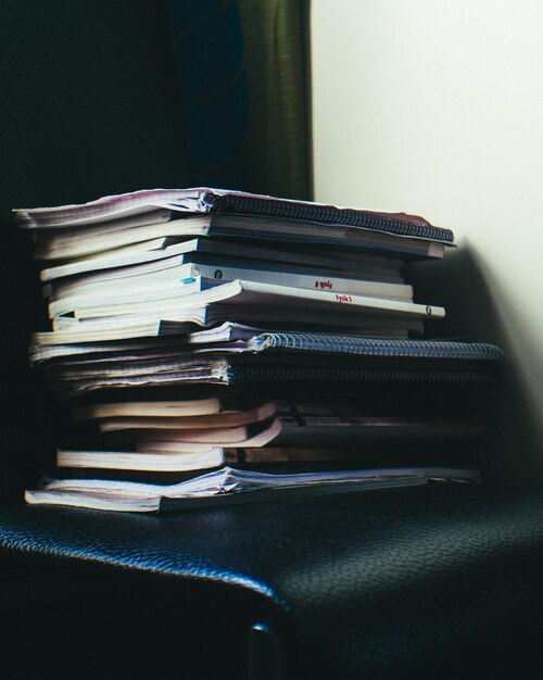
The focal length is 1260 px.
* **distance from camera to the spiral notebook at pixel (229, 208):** 96 centimeters.
